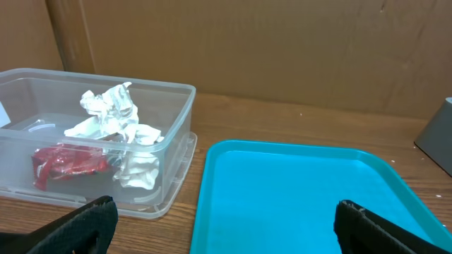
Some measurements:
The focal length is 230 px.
Would a 20 cm advance of the TCP along its approach vector fall short of the tub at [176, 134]? Answer in JSON.
=> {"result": false}
Which way must you shift to be aligned with the teal tray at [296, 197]: left or right? Answer in JSON.
=> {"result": "right"}
In the left-right direction, how far is the tub from the fingers in cm? Answer in JSON. Count right as positive.
=> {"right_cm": -5.8}
